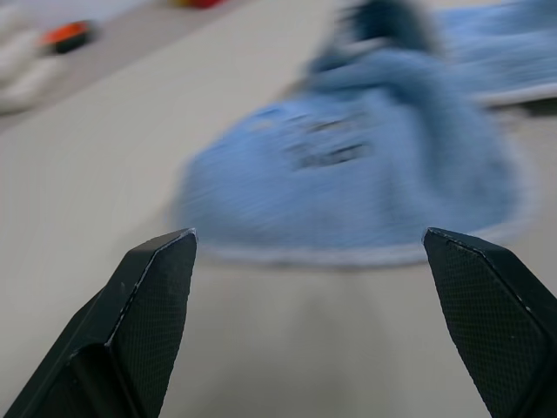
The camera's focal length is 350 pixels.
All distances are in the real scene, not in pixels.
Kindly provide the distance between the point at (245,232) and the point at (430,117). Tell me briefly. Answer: Estimated: 4.3 inches.
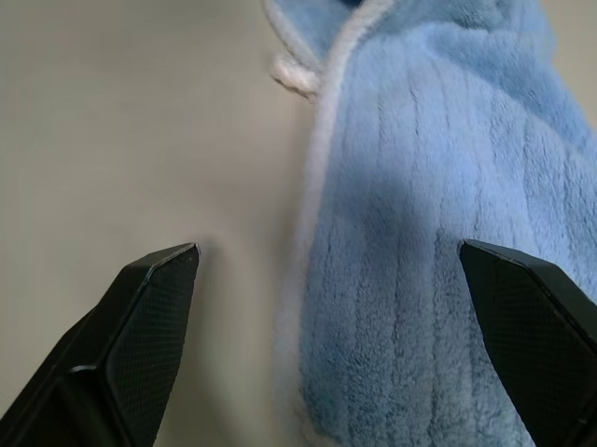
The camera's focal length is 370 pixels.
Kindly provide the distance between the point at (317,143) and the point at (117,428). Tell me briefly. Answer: Estimated: 3.7 inches.
